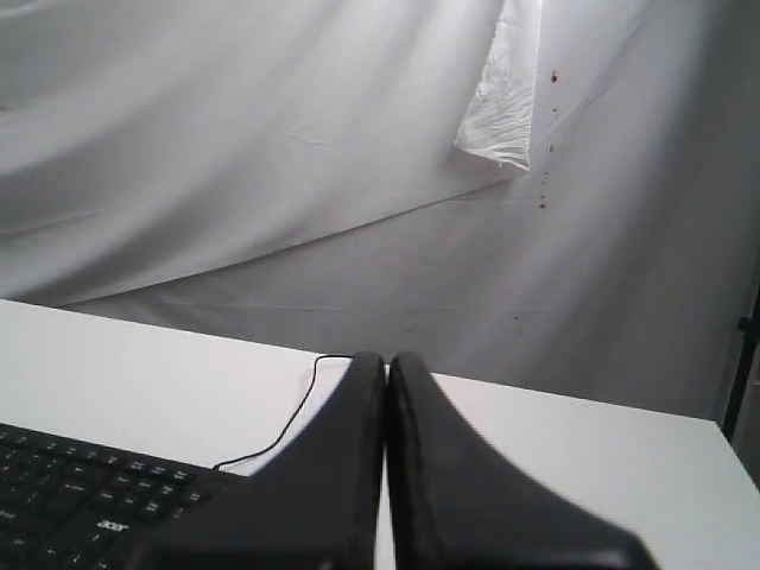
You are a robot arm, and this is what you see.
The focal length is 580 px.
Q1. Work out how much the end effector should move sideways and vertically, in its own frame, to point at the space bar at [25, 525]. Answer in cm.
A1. Left 24.6 cm, down 24.4 cm.

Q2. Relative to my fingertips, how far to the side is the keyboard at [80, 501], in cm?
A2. Left 22.1 cm.

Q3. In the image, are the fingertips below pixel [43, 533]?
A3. No.

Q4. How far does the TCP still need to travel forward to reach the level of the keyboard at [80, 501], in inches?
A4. About 9.9 in.

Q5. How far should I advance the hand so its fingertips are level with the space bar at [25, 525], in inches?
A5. About 8.8 in.

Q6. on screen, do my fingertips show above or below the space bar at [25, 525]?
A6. Above.

